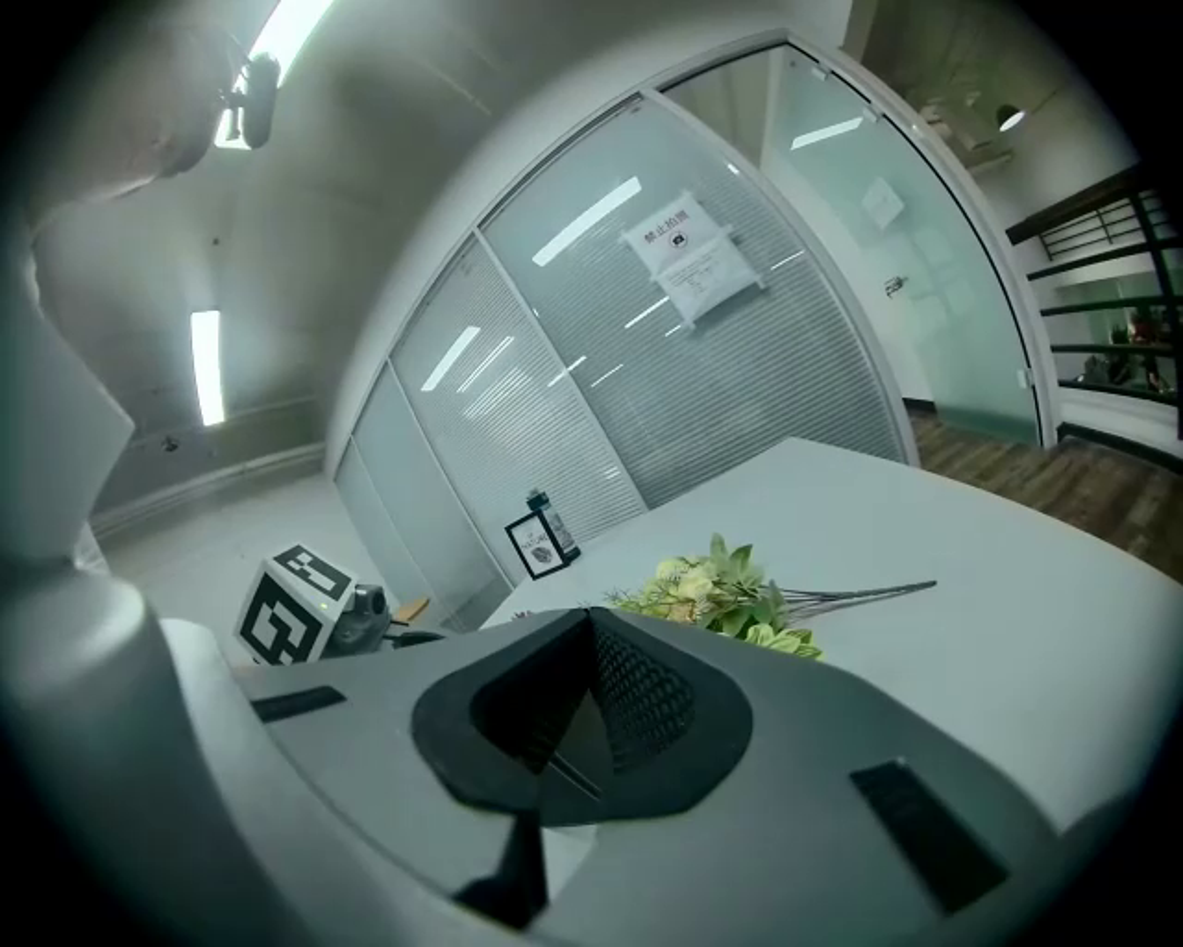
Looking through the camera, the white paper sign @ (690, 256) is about 881 mm away.
